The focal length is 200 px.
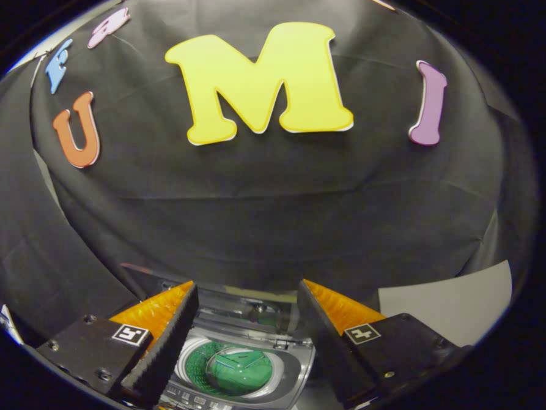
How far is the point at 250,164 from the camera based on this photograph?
1.472 ft

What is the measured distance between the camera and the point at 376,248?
1.903ft

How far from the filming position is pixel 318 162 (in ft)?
1.433

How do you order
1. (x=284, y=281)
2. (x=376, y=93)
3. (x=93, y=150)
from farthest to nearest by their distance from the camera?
(x=284, y=281)
(x=93, y=150)
(x=376, y=93)

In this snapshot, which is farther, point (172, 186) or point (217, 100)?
point (172, 186)

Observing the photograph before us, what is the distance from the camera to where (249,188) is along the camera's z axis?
0.488 metres

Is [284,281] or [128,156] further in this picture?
[284,281]

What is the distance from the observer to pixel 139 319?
71 mm

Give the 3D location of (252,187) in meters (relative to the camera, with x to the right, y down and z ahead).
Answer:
(-0.049, -0.050, 0.486)

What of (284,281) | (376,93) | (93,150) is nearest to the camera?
(376,93)

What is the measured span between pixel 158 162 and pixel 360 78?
1.830 feet

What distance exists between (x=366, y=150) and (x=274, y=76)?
0.275 metres

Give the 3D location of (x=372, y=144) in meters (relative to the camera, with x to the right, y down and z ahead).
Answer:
(0.237, -0.162, 0.398)

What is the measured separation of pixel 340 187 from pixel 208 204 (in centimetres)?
35.7

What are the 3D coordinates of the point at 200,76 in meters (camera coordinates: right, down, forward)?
(-0.141, -0.316, 0.307)

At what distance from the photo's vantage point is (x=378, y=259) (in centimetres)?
60.6

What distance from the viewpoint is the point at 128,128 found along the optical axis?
38.7 cm

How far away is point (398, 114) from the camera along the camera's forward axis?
1.123ft

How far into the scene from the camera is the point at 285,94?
1.107ft

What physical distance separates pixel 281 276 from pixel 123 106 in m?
0.819

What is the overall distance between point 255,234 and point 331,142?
1.185 feet

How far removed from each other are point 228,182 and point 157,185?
225 millimetres
